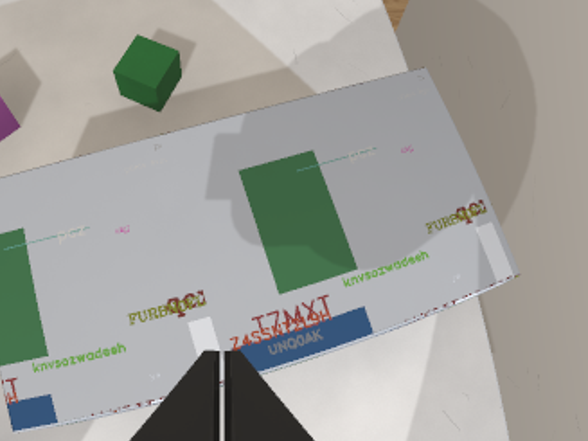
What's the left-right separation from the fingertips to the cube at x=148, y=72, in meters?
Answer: left: 0.043 m
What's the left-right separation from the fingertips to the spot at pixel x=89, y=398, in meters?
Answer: left: 0.049 m
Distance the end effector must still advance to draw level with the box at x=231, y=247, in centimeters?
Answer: roughly 9.6 cm
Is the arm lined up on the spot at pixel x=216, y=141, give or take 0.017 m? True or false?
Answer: false
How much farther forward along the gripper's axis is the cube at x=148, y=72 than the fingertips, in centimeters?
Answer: roughly 21.6 cm
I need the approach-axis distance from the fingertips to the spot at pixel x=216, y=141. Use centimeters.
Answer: roughly 12.0 cm
